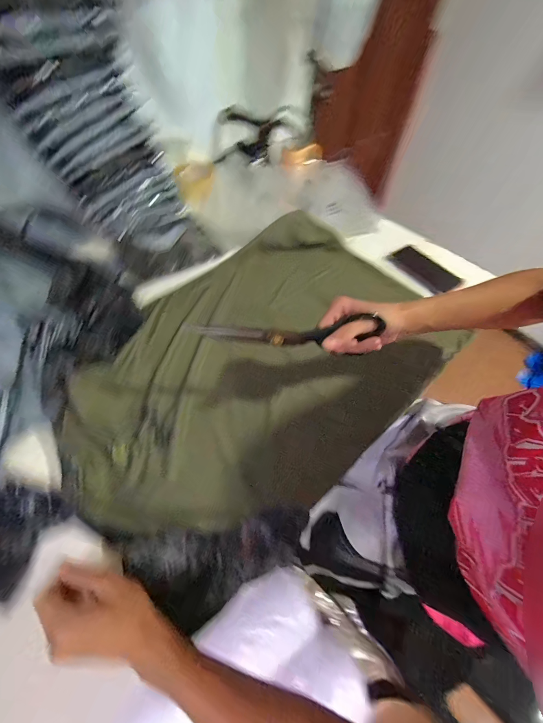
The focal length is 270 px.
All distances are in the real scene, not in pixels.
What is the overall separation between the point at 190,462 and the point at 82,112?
69.1cm

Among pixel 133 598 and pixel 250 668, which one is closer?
pixel 133 598

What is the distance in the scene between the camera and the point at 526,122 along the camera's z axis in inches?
25.24

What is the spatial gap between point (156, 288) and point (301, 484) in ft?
1.629

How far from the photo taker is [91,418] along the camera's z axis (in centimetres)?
43.3

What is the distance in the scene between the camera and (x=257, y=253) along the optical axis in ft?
2.062

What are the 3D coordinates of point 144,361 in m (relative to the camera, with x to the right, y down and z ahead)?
(-0.230, 0.000, 0.499)

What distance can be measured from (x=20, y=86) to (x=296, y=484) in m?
0.806

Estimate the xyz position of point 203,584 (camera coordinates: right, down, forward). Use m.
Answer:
(-0.081, 0.268, 0.330)

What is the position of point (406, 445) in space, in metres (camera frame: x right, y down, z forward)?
(0.239, 0.149, 0.487)

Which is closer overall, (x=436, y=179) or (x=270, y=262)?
(x=270, y=262)

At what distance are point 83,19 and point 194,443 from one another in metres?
0.710

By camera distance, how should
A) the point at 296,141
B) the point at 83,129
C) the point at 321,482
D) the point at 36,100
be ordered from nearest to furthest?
the point at 321,482, the point at 36,100, the point at 83,129, the point at 296,141

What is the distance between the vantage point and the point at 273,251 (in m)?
0.650

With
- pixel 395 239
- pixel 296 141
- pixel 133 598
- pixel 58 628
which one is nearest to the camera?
pixel 58 628

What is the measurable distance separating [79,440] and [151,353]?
177mm

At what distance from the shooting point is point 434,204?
0.884 metres

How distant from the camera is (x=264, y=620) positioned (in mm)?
819

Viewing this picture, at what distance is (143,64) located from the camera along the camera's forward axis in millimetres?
835

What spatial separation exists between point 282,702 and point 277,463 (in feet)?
0.785

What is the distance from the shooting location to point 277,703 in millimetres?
258

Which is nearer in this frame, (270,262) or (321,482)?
(321,482)

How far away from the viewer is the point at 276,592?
87.2cm
